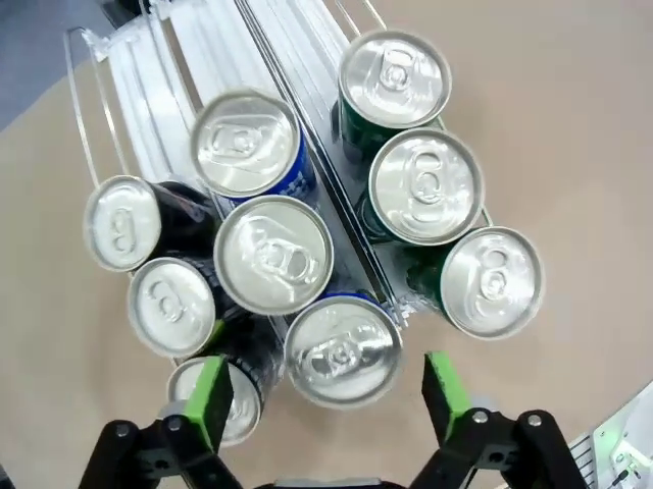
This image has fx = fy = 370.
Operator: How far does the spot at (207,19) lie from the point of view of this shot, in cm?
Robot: 29.2 cm
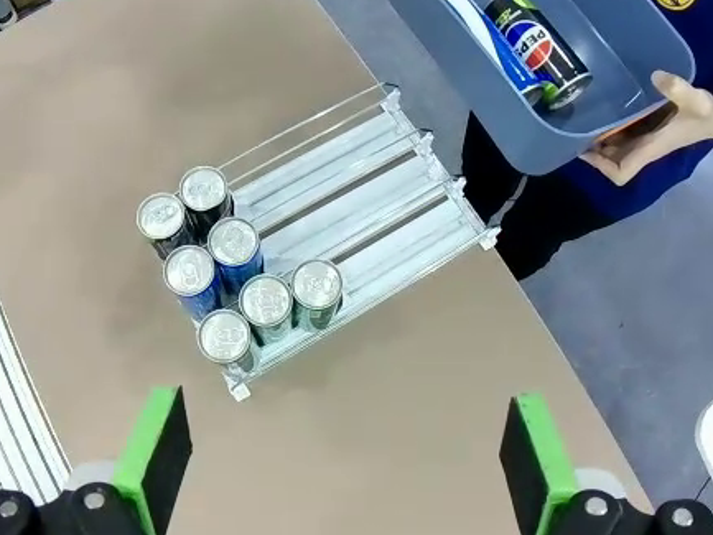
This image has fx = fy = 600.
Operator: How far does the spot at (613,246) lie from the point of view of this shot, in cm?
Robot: 177.4 cm
